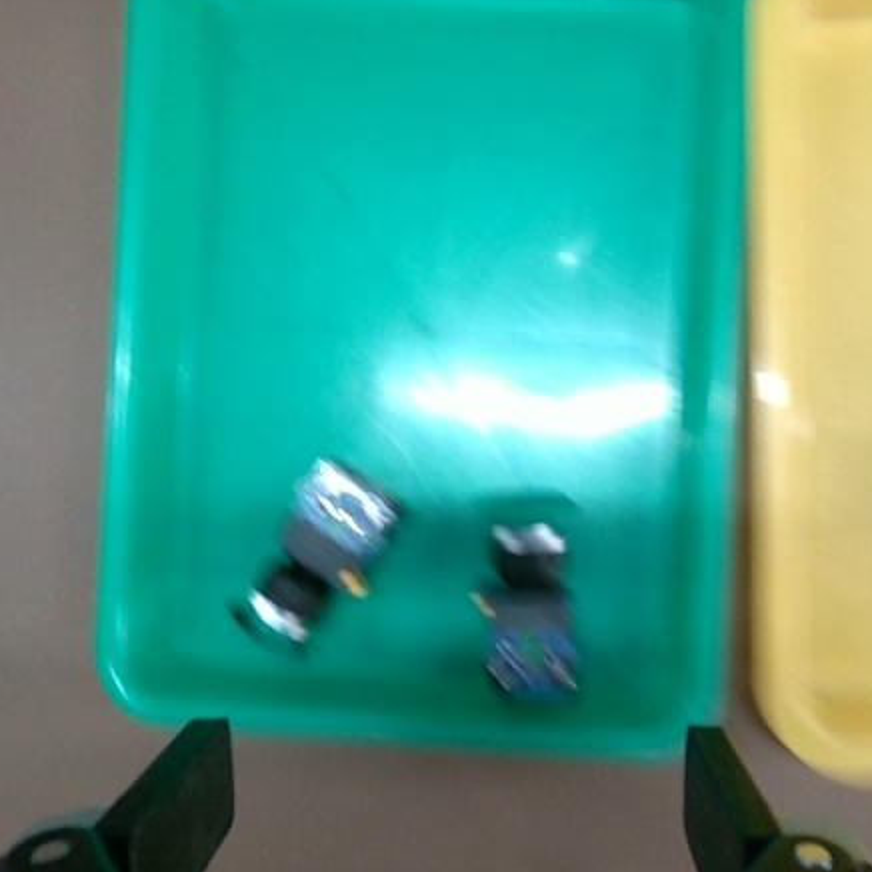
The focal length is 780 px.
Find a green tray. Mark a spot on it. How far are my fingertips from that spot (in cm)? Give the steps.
Where the fingertips would meet: at (466, 745), depth ≈ 16.4 cm
Green tray: at (435, 239), depth ≈ 33.2 cm
Forward = object depth − fingertip depth = 33.2 − 16.4 = 16.8 cm
Right of the fingertips ≈ -2.4 cm
Down from the fingertips ≈ -15.6 cm
Distance = √(forward² + right² + down²) = √(16.8² + (-2.4)² + (-15.6)²) = 23.1 cm
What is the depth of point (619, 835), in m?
0.332
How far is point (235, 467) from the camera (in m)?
0.337
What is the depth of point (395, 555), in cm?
33.5
